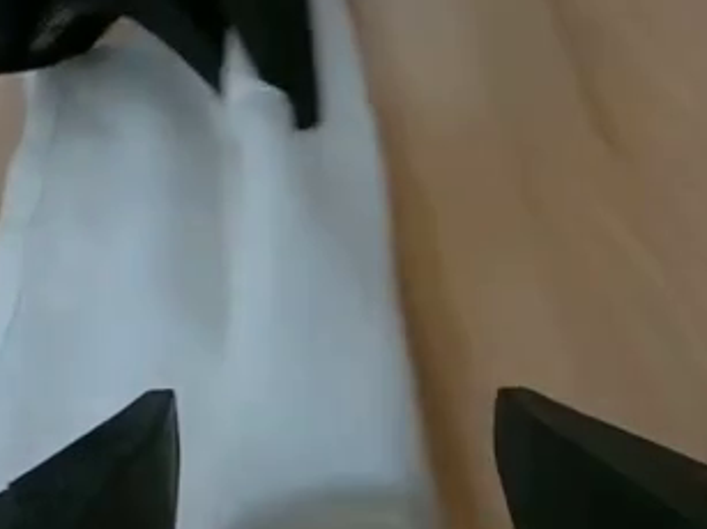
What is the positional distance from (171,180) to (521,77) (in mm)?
117

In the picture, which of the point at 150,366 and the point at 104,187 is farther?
the point at 104,187

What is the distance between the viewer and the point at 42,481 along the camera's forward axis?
7.1 centimetres

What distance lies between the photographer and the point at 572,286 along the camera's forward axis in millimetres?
192

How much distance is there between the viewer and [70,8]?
25.5 cm

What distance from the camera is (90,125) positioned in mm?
281

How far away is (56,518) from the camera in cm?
6.3

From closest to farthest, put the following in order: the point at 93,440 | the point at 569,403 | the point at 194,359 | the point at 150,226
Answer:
the point at 93,440 < the point at 569,403 < the point at 194,359 < the point at 150,226

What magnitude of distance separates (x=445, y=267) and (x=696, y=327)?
0.199 feet

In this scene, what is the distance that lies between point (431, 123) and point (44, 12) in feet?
0.477

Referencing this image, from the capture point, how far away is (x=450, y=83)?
24.6 centimetres

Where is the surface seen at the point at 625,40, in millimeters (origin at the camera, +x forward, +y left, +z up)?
(238, -80, 67)

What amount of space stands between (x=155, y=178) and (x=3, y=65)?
0.247ft

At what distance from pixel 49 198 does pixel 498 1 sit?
0.564ft

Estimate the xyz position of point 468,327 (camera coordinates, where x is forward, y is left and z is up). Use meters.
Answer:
(0.192, -0.028, -0.016)

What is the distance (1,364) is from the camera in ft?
0.731

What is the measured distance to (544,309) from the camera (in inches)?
7.47

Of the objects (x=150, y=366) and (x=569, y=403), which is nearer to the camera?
(x=569, y=403)

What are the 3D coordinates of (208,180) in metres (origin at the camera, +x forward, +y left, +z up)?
(0.247, 0.049, 0.028)

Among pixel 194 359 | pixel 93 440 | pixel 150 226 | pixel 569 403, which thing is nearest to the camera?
pixel 93 440

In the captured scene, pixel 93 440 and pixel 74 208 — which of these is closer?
pixel 93 440

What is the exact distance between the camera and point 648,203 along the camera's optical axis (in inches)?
7.91
